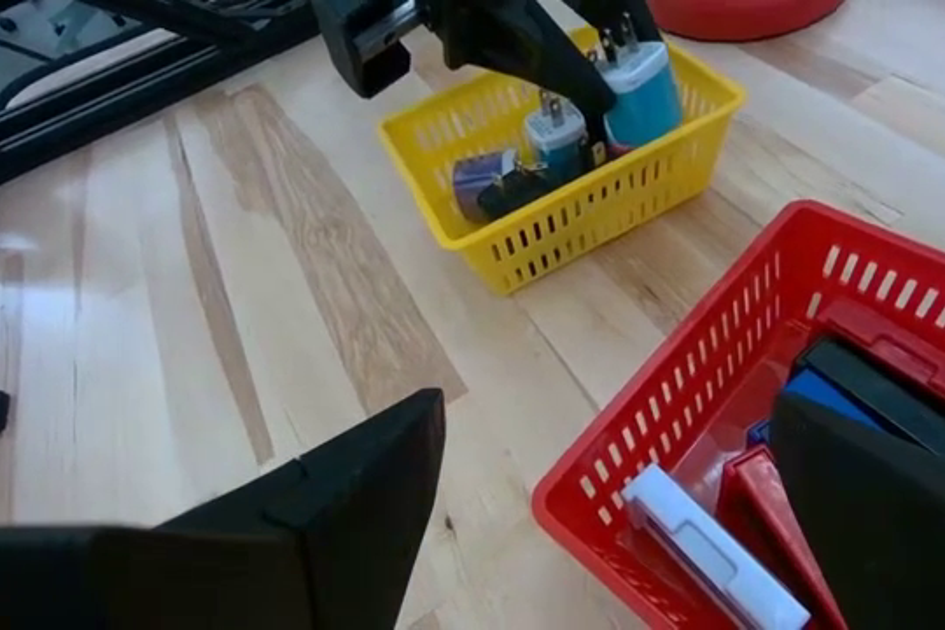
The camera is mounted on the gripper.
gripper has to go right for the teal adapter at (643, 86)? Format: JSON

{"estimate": true}

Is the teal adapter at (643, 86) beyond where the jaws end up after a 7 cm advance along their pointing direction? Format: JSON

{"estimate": true}

